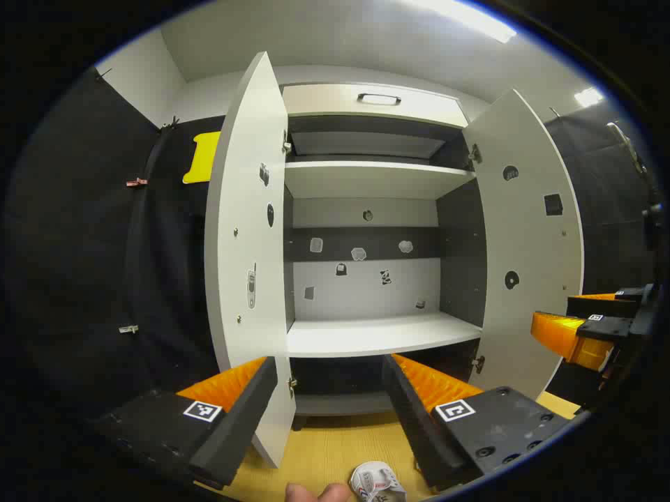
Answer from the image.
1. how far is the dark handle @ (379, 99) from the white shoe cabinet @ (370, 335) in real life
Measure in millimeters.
704 mm
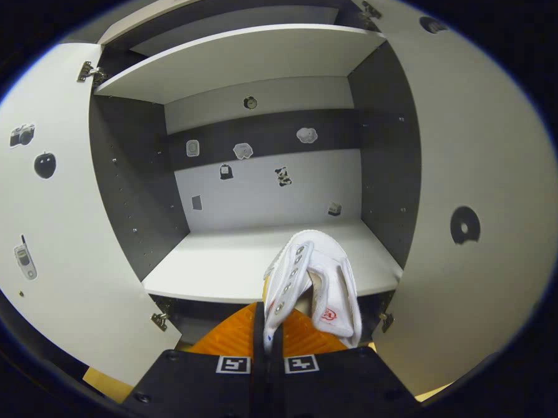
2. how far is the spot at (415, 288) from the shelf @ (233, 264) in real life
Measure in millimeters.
321 mm
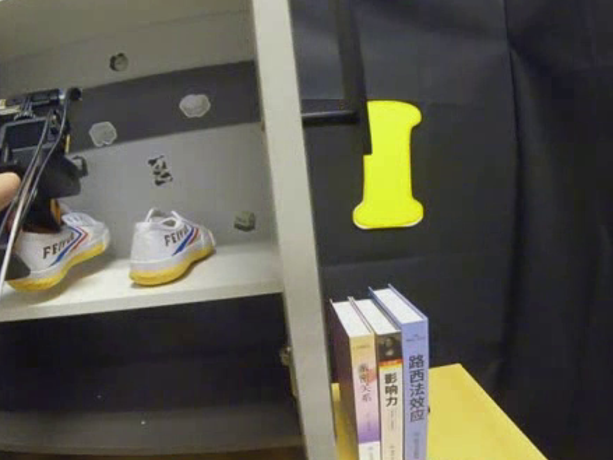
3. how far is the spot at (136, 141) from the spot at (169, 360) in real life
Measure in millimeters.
412 mm
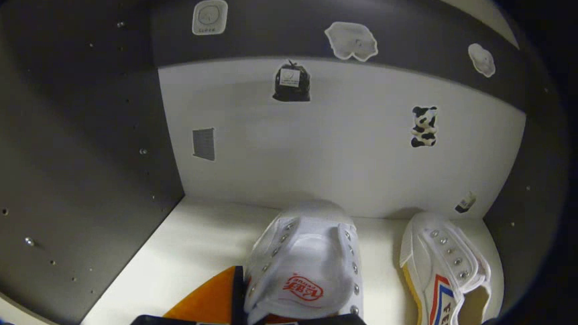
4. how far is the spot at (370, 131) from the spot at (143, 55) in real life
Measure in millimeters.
256 mm
